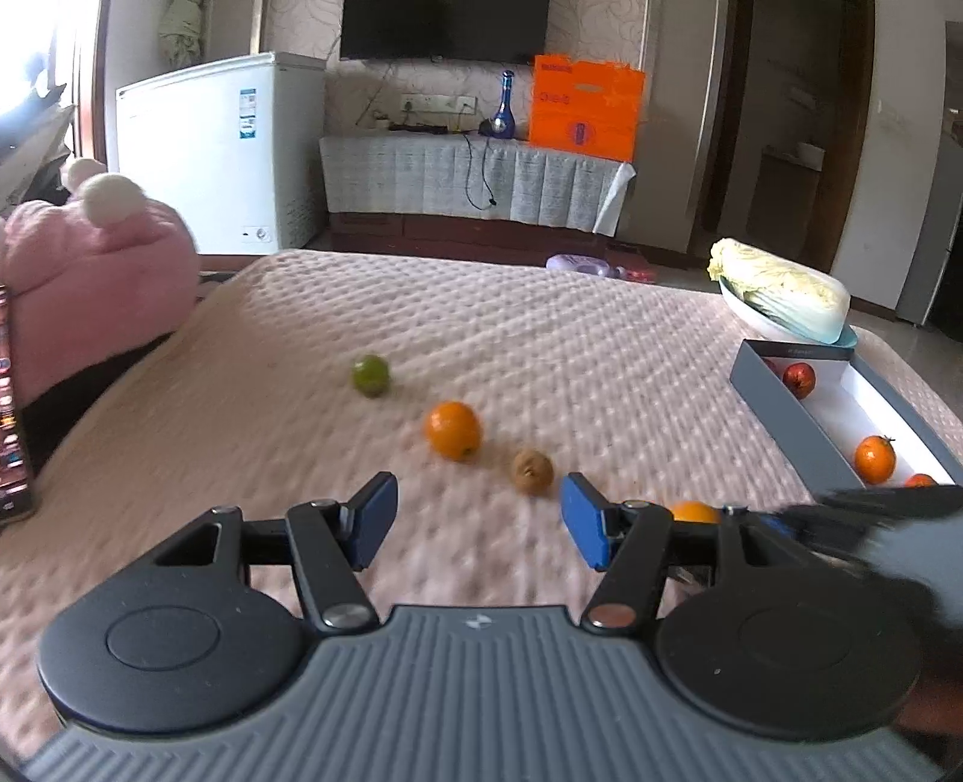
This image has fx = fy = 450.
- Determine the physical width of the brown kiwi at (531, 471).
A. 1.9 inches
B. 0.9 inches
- B. 0.9 inches
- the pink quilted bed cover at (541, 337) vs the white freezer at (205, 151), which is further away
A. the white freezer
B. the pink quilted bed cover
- A. the white freezer
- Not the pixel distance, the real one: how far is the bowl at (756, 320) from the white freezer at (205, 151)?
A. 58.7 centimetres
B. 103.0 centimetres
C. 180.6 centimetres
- C. 180.6 centimetres
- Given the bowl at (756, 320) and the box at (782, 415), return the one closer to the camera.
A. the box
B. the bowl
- A. the box
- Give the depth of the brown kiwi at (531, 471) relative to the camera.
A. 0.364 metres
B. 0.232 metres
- B. 0.232 metres
